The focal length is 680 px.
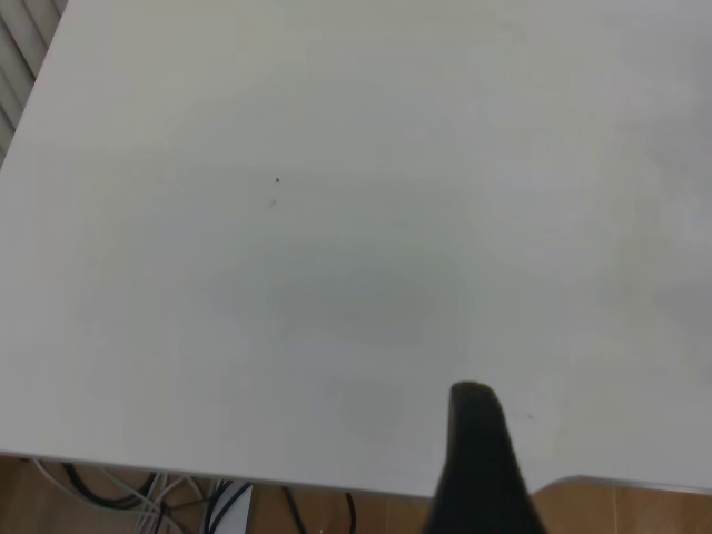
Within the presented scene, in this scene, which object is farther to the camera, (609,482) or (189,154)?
(189,154)

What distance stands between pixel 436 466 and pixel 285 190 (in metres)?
0.469

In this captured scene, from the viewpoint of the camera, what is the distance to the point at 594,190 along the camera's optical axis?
555mm

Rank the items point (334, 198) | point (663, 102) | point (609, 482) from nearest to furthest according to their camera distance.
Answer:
point (609, 482) → point (334, 198) → point (663, 102)

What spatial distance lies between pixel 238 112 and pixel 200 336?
20.3cm

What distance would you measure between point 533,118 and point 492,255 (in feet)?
0.456

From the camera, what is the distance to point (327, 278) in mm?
518

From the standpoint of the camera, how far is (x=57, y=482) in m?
1.222

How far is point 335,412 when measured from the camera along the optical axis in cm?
47.4

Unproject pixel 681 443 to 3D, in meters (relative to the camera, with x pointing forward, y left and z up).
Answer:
(0.471, -0.217, -0.115)

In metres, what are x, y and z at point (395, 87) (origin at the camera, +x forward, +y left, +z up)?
(0.597, -0.028, 0.165)

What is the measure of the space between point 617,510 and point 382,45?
982 mm

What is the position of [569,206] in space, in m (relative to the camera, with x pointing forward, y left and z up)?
(0.549, -0.165, 0.055)

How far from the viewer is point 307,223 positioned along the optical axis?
1.765ft

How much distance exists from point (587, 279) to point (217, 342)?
0.924ft

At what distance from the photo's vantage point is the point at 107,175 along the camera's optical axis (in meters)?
0.553

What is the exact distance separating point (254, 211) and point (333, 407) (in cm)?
17.1

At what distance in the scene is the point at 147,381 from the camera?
481 millimetres

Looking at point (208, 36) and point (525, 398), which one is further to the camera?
point (208, 36)

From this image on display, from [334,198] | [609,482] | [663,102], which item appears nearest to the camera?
[609,482]

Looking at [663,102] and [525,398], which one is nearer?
[525,398]

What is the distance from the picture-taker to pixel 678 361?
0.496 meters

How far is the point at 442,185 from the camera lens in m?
0.556
